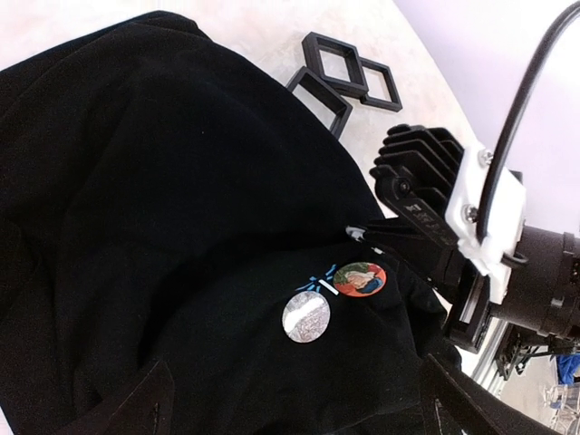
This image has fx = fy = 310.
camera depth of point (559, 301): 113 millimeters
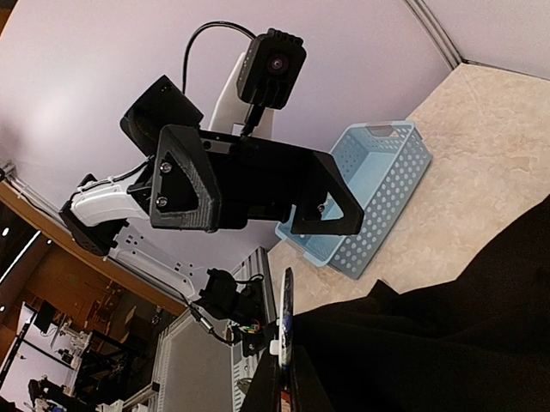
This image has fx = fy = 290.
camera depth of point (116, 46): 504 millimeters
